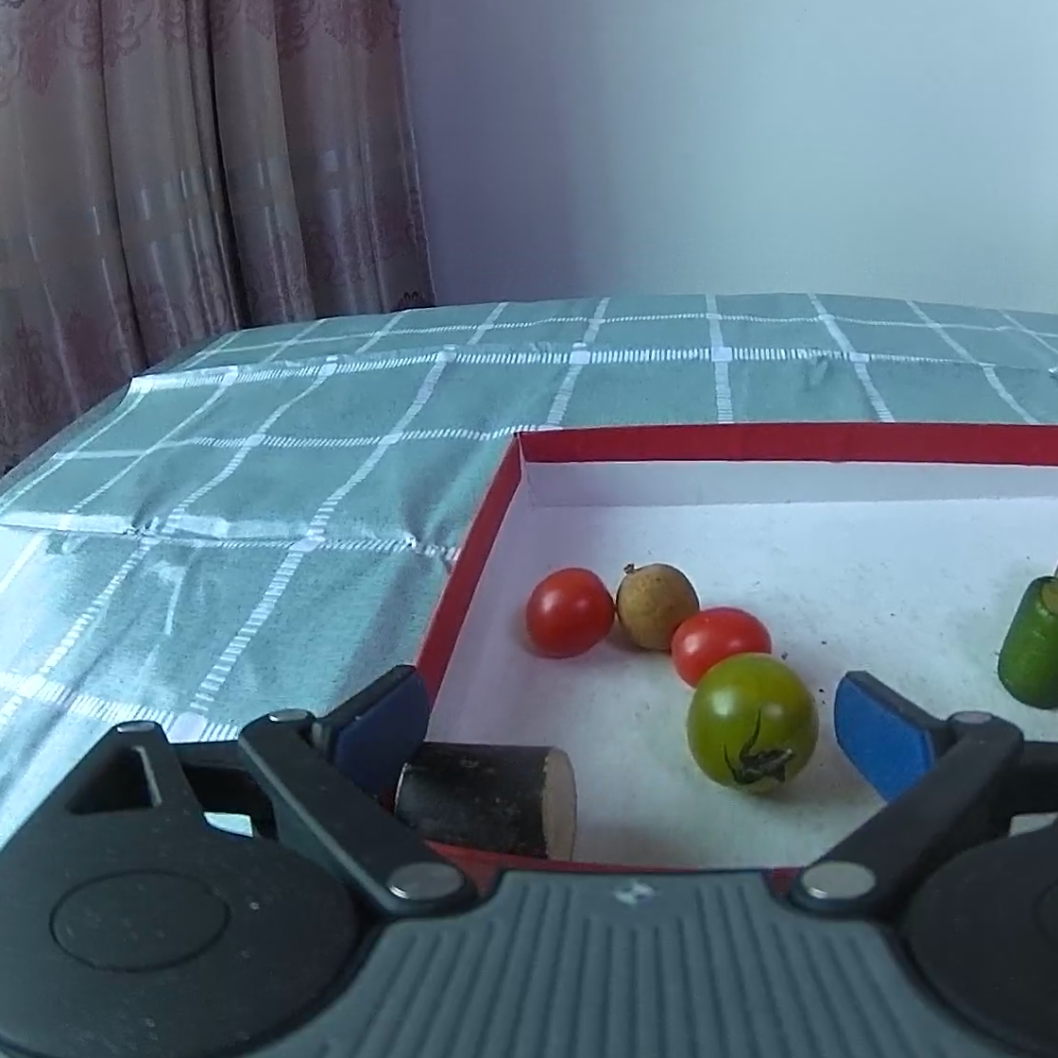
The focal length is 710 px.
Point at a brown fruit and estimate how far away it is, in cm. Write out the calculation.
Position in the image: (655, 598)
Edges: (627, 635), (676, 569)
Span in pixels = √((676 − 627)² + (635 − 569)²) = 82 px
Real span ≈ 2.5 cm
Depth = focal length × real span ÷ span in pixels = 710 × 2.5 ÷ 82 = 21.6 cm
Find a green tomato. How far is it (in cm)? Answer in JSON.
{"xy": [749, 722], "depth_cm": 15.8}
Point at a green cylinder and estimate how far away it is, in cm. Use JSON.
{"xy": [1043, 667], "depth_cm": 18.2}
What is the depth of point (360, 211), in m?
1.10
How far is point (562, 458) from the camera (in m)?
0.29
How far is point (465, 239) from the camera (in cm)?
122.2
